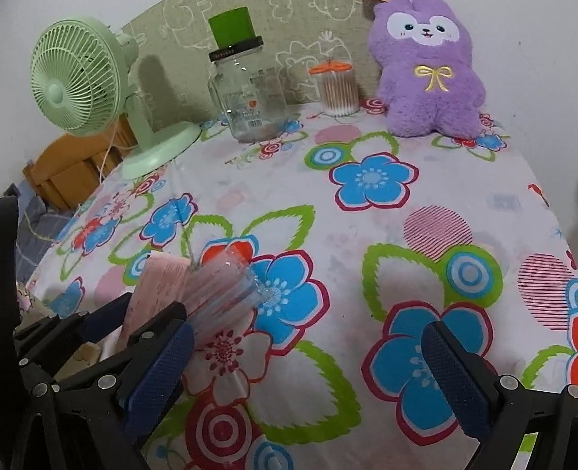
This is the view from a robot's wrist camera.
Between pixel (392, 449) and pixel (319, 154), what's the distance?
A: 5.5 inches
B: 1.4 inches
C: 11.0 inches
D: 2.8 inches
C

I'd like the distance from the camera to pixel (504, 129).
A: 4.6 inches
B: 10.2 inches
B

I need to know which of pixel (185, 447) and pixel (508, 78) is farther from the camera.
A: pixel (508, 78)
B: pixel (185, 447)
A

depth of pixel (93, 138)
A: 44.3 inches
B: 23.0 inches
B

